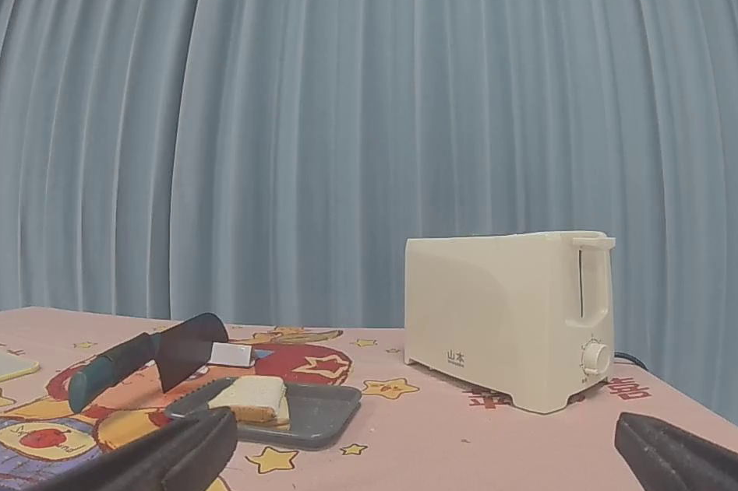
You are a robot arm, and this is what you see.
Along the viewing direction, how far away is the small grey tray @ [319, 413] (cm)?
32.3

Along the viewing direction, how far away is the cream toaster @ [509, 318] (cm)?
35.5

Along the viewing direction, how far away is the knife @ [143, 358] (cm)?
31.3

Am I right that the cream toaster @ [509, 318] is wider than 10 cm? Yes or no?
yes

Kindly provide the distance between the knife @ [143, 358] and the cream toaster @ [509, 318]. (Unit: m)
0.338

